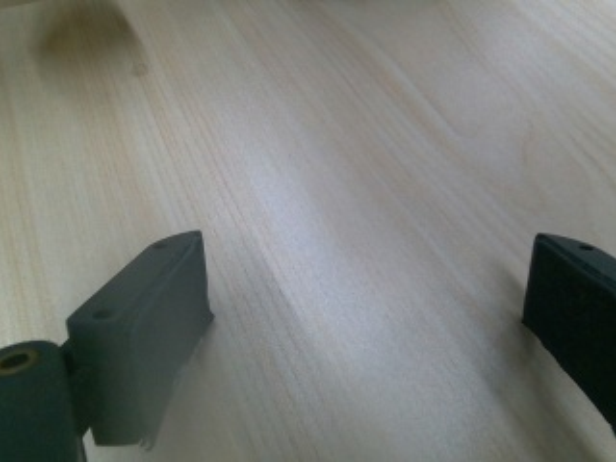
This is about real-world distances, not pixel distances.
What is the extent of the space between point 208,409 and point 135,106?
101 millimetres

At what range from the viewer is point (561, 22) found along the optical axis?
0.510 ft

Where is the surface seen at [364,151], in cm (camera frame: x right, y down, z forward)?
(1.8, -2.5, 12.9)

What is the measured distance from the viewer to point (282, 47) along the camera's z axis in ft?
0.506

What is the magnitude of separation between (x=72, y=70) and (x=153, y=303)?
0.409 feet

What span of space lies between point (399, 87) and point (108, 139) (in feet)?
0.319

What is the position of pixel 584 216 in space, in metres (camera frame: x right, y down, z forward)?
(0.079, -0.004, 0.115)

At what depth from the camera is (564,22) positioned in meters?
0.155

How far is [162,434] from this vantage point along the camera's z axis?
94mm

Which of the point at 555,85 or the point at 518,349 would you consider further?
the point at 555,85

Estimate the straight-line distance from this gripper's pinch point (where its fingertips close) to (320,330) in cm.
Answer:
2.3

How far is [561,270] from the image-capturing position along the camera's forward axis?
0.075 meters

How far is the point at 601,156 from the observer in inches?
4.89

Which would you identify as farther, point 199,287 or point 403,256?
point 403,256

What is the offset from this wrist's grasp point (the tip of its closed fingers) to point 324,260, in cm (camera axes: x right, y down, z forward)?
(-1.0, 0.2, 0.1)

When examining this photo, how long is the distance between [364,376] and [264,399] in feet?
0.078

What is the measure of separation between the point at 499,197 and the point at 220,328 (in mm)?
86

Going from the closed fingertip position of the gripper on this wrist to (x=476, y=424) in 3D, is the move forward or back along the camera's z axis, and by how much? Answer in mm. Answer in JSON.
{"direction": "back", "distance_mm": 20}

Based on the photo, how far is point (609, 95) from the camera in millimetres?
136

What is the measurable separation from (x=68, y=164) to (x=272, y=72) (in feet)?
0.238

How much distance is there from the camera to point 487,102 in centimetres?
13.7

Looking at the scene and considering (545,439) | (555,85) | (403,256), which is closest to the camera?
(545,439)

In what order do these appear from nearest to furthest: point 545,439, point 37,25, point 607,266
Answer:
point 607,266 < point 545,439 < point 37,25

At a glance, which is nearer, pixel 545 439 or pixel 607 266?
pixel 607 266

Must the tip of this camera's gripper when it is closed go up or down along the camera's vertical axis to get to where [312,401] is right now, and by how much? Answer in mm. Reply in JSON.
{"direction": "down", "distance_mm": 33}

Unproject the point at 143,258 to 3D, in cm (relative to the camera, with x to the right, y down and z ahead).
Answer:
(-3.0, 0.5, 7.9)

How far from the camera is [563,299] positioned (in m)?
0.075
